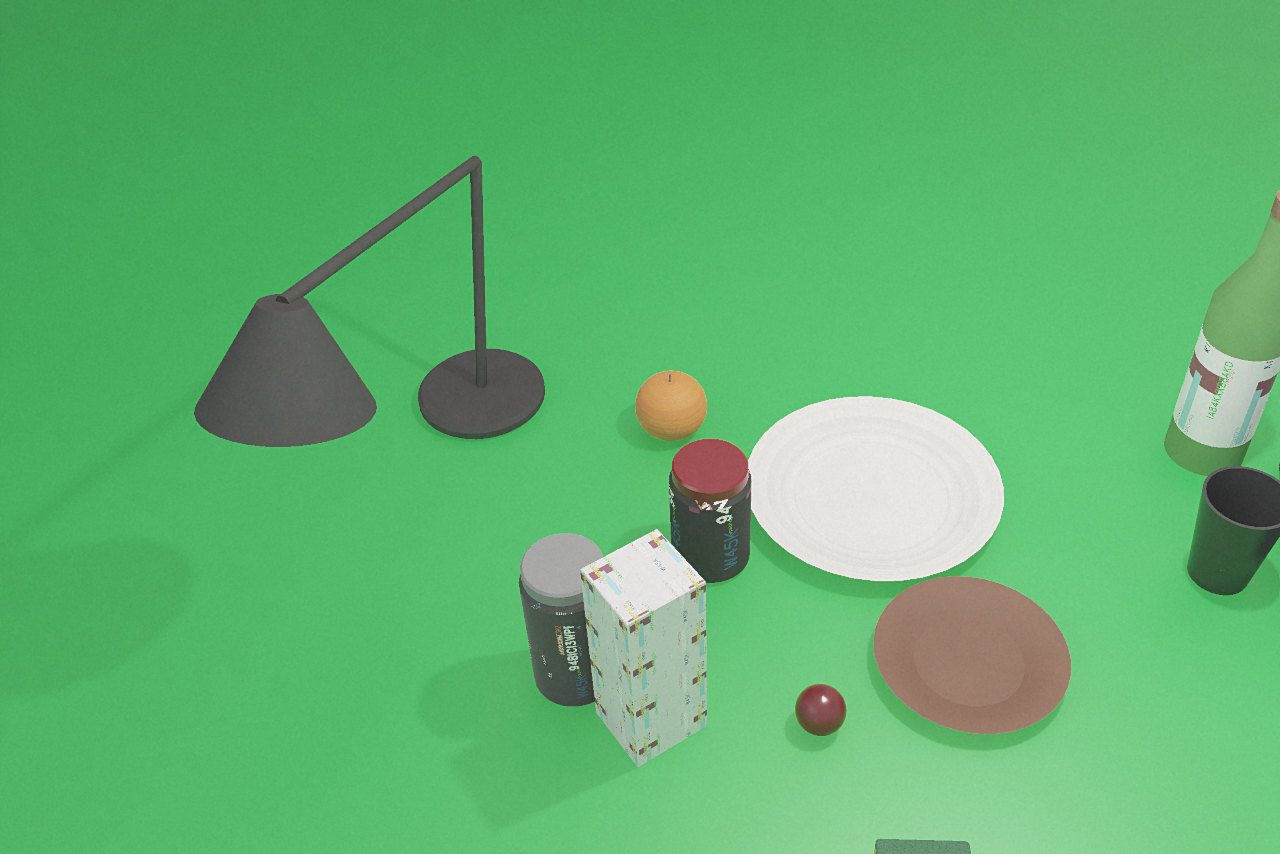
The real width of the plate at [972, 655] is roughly 6.6in.
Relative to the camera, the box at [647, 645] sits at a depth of 38.0in.
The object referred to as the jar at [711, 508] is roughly 5.4in long.
